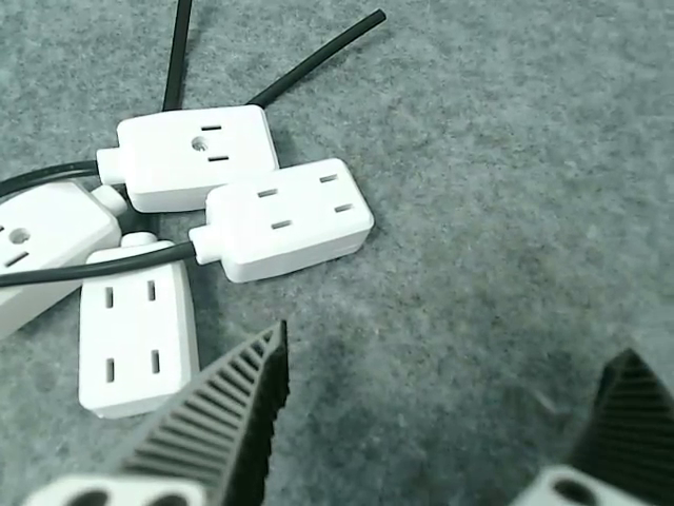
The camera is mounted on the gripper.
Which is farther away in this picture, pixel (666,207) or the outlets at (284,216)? pixel (666,207)
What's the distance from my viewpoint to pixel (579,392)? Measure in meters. 0.160
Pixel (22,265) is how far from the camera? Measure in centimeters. 14.1
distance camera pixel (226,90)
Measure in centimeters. 19.6
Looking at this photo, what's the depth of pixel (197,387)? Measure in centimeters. 9.6
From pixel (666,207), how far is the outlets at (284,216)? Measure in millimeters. 153
